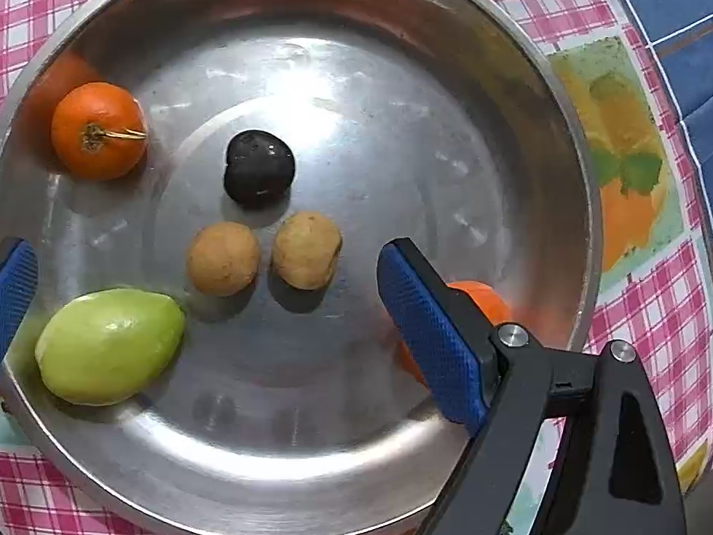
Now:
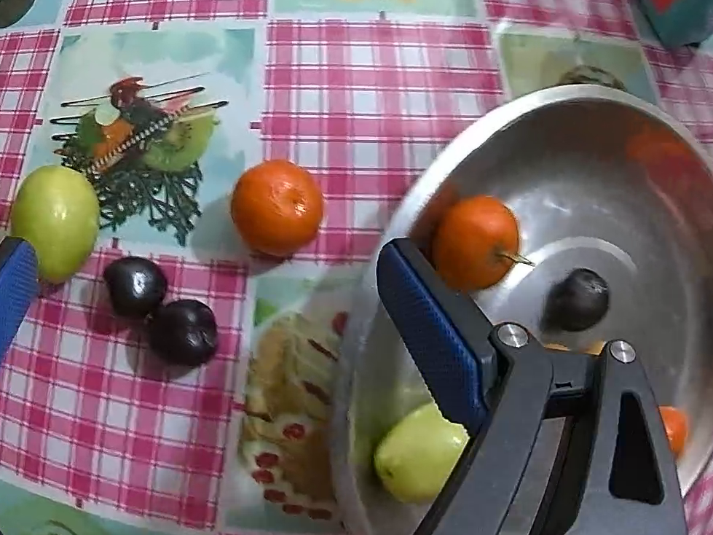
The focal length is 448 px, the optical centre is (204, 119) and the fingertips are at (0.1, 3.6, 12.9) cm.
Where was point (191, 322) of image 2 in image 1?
out of view
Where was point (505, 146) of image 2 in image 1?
[120, 28]
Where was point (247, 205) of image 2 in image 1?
out of view
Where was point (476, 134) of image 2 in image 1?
[70, 26]
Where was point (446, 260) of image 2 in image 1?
[61, 152]
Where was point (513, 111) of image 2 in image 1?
out of view
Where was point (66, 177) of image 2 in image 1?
out of view
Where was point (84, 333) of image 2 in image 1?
out of view
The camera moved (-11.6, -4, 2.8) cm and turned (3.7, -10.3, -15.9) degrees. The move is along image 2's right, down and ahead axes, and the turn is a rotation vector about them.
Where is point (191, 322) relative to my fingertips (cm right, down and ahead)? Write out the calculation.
Match in image 1: out of view, so can't triangulate
Estimated depth ≈ 15.3 cm
Right of the camera ≈ -0.5 cm
Down from the camera ≈ 7.5 cm
From the fingertips = (right, down, depth) - fingertips = (-0.5, 7.5, 15.3) - (0.1, 3.6, 12.9) = (-0.6, 3.9, 2.4) cm
Is that point where the fingertips would close? no
